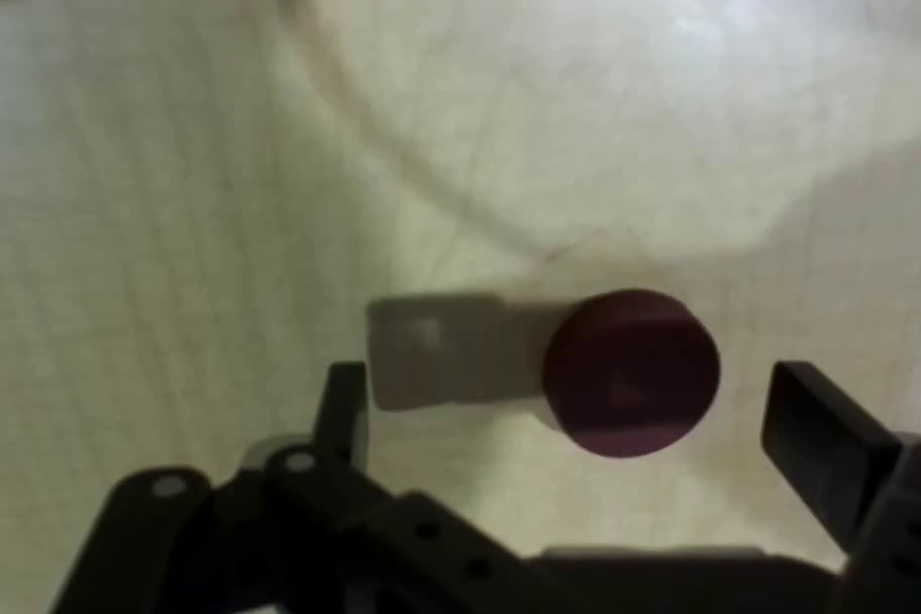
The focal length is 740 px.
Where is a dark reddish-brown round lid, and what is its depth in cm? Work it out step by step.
Position in the image: (632, 357)
Opposite edges: (568, 434), (690, 312)
Span in pixels = √((690 − 568)² + (434 − 312)²) = 173 px
True span ≈ 3.8 cm
Distance = focal length × true span ÷ span in pixels = 740 × 3.8 ÷ 173 = 16.3 cm
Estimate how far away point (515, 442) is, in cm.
18.5
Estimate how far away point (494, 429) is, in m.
0.183
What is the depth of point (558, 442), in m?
0.187
